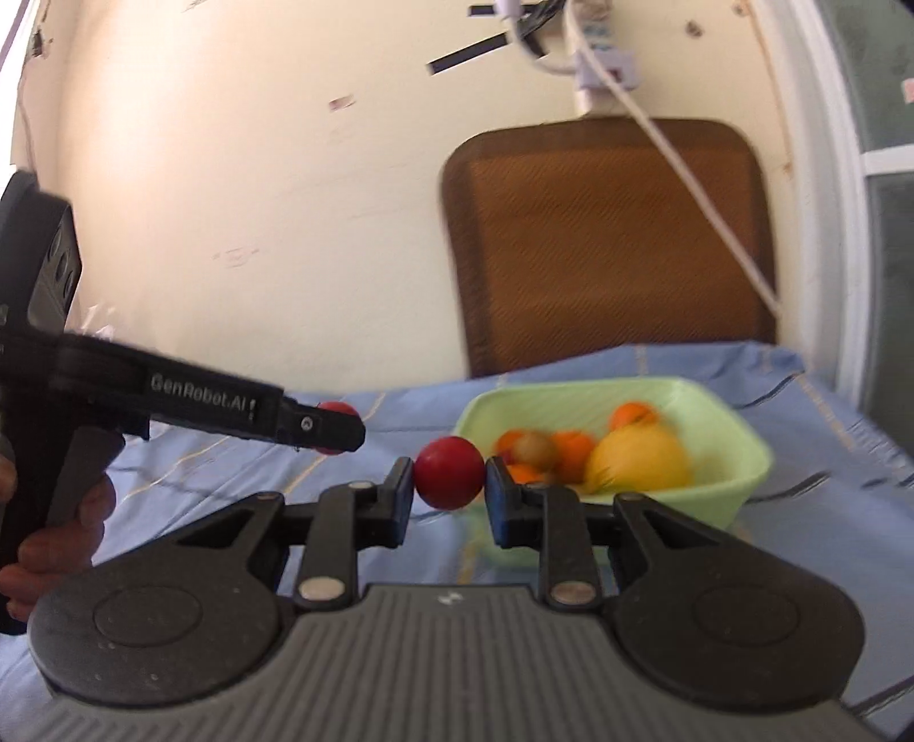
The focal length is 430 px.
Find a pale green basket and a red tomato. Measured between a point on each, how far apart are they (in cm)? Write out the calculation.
Pale green basket: pixel (731, 459), depth ≈ 19.7 cm
Red tomato: pixel (449, 472), depth ≈ 13.2 cm
Difference in the image plane ≈ 16.0 cm
Depth difference = 19.7 - 13.2 = 6.5 cm
Straight-line distance = √(difference in the image plane² + depth difference²) = √(16.0² + 6.5²) = 17.3 cm
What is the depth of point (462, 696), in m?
0.038
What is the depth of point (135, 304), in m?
0.631
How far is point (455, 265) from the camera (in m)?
0.468
